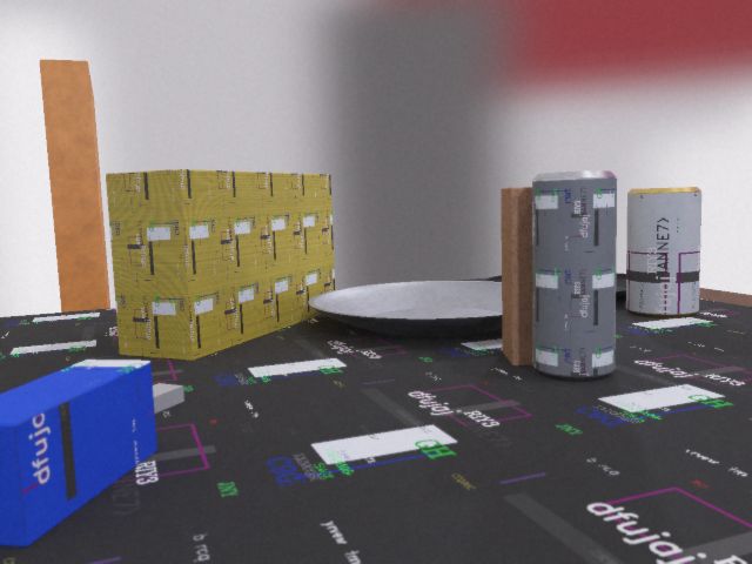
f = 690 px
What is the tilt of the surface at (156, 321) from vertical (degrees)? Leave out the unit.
0

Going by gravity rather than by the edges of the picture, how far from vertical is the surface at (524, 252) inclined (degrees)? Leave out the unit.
0

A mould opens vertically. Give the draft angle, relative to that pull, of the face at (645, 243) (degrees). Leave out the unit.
0

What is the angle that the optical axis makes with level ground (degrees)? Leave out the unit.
7

